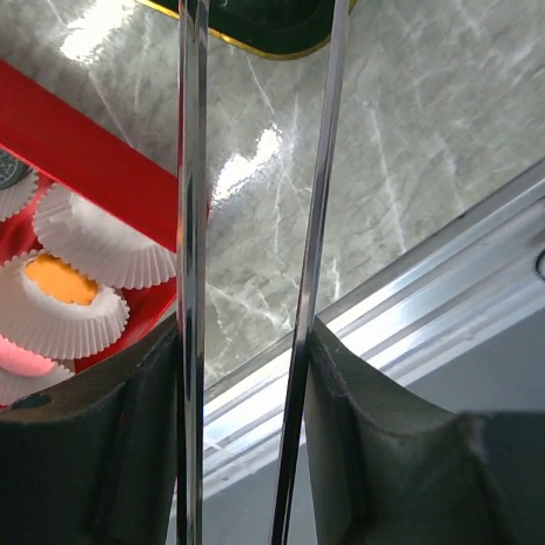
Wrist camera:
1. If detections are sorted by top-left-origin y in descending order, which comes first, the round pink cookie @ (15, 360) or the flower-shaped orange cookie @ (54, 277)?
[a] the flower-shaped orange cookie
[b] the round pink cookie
b
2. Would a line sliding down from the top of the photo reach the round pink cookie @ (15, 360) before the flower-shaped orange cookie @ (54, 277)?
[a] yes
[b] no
b
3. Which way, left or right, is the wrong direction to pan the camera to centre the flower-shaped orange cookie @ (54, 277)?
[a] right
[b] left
a
